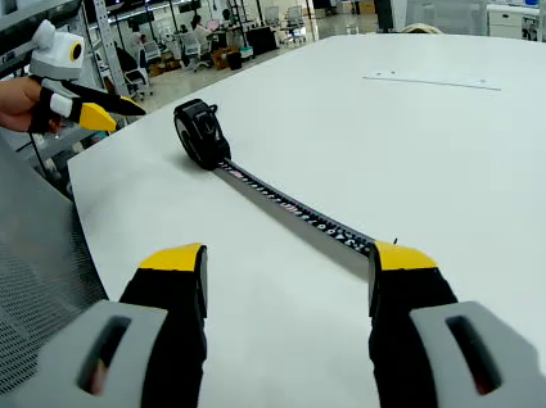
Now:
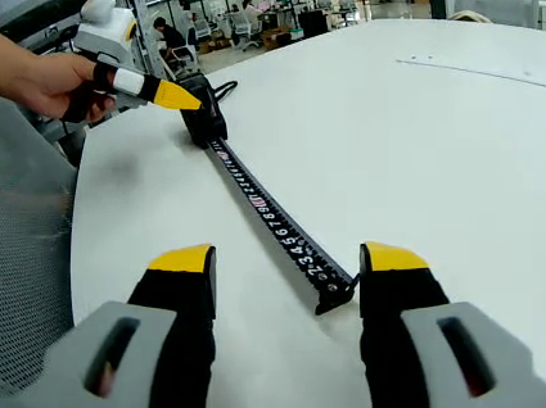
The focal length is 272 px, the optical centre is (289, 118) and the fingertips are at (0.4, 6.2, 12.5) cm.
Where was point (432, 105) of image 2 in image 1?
[405, 115]
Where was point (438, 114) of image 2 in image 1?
[412, 122]
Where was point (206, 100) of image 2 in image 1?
[212, 125]
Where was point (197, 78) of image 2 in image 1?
[200, 104]
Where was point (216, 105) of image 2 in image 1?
[219, 129]
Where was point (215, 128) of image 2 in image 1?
[219, 150]
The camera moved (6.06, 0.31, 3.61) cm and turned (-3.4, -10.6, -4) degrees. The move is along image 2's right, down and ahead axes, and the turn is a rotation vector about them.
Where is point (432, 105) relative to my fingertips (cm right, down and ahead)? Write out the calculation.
Match in image 1: (405, 115)
Lens distortion: too large to triangulate
Depth by eye: about 30.2 cm
Right of the camera: about 17.6 cm
Down from the camera: about -1.6 cm
From the fingertips = (right, down, depth) - fingertips = (17.6, -1.6, 30.2) - (0.4, 6.2, 12.5) = (17.2, -7.8, 17.7) cm
Is that point where the fingertips would close? no
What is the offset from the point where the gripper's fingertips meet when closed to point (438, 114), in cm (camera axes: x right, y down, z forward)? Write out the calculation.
Match in image 1: (412, 122)
Lens distortion: too large to triangulate
Depth by eye: about 27.8 cm
Right of the camera: about 17.1 cm
Down from the camera: about -0.4 cm
From the fingertips = (right, down, depth) - fingertips = (17.1, -0.4, 27.8) - (0.4, 6.2, 12.5) = (16.7, -6.6, 15.3) cm
Is that point where the fingertips would close? no
